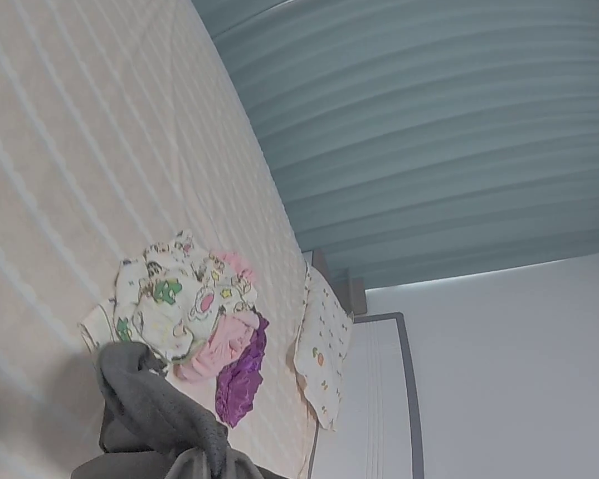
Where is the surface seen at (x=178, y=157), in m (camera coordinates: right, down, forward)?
(-0.258, -0.192, 0.608)

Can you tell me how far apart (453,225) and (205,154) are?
1514 millimetres

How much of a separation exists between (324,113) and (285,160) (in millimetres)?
329

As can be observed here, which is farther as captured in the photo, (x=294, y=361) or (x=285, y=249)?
(x=285, y=249)

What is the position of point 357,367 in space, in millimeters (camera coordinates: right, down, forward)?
(307, 603, 1352)

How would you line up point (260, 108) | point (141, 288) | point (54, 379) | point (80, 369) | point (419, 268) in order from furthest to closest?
point (419, 268), point (260, 108), point (141, 288), point (80, 369), point (54, 379)

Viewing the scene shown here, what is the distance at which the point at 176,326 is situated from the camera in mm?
350

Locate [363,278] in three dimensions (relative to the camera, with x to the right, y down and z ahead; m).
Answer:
(0.434, 0.251, 1.982)

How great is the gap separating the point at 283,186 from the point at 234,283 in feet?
4.146

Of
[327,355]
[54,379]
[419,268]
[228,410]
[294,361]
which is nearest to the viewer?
[54,379]

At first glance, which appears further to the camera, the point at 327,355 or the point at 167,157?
the point at 327,355

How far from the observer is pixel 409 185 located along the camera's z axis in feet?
5.430

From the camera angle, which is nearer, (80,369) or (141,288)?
(80,369)

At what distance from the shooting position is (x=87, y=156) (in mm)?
358

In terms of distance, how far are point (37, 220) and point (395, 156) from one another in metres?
1.625

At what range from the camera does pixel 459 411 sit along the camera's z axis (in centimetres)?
103.0

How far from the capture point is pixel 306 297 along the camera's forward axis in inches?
52.47

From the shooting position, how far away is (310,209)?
179.2cm

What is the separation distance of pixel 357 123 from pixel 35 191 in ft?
4.986

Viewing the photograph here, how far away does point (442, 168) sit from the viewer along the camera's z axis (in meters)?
1.586

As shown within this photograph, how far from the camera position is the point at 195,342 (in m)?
0.408

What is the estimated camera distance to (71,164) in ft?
1.064

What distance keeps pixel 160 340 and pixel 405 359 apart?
1.306 metres
